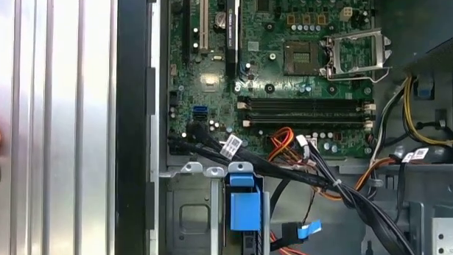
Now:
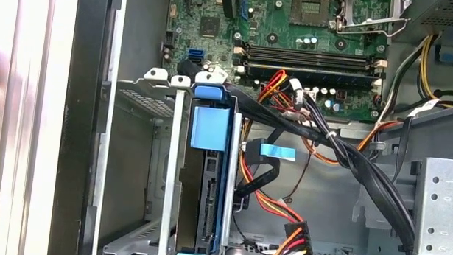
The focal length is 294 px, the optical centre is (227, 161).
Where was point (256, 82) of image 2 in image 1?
[260, 132]
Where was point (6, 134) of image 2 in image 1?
[16, 201]
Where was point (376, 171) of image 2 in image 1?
[382, 215]
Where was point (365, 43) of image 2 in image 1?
[353, 87]
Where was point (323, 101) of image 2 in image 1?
[322, 144]
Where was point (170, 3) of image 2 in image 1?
[169, 62]
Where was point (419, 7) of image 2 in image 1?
[399, 59]
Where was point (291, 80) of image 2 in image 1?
[297, 137]
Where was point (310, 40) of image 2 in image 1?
[304, 89]
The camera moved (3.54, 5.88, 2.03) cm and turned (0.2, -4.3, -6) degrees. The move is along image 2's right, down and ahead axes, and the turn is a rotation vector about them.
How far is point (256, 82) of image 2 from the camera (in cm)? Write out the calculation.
In image 1: (260, 132)
Lens distortion: small
Corrected for the turn = (260, 132) rotated by (-0.2, 4.3, 6) degrees = (285, 138)
Shift in y = 138 − 82 = 56 px
Pixels from centre = 138 − 161 = -23 px
Depth = (focal length × move down − pixels from centre × move ahead) / shift = (294 × 5.88 − (-23) × 2.03) / 56 = (1728.72 − (-46.69)) / 56 = 1775.41 / 56 = 31.7 cm
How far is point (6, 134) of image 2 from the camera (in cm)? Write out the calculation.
In image 1: (16, 201)
Lens distortion: small
Corrected for the turn = (16, 201) rotated by (-0.2, 4.3, 6) degrees = (45, 180)
Shift in y = 180 − 134 = 46 px
Pixels from centre = 180 − 161 = 19 px
Depth = (focal length × move down − pixels from centre × move ahead) / shift = (294 × 5.88 − 19 × 2.03) / 46 = (1728.72 − 38.57) / 46 = 1690.15 / 46 = 36.7 cm
